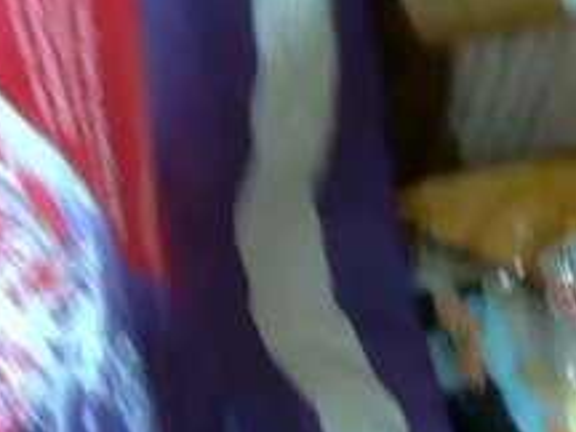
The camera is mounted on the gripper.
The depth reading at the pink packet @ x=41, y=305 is 15 cm.
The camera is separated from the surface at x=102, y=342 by 14 cm.
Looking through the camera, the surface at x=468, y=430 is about 17 cm away.
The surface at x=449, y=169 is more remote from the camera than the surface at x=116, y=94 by 6 cm.
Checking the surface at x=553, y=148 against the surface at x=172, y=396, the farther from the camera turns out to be the surface at x=553, y=148.
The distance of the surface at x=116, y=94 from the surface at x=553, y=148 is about 10 cm.
